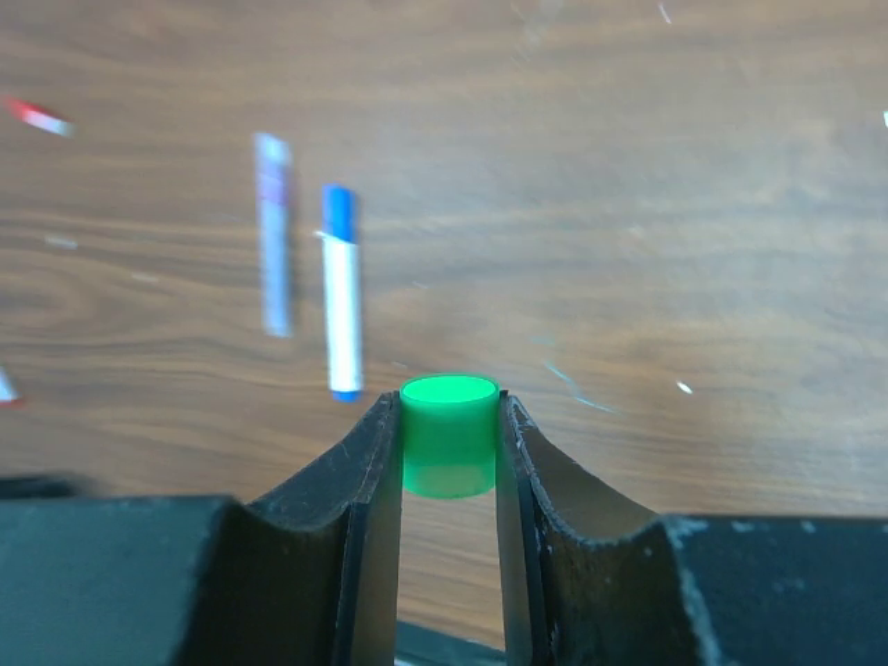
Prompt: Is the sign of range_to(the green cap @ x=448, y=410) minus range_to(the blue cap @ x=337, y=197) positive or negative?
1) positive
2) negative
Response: 2

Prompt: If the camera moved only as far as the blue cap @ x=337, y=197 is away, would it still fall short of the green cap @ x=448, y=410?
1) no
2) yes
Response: 1

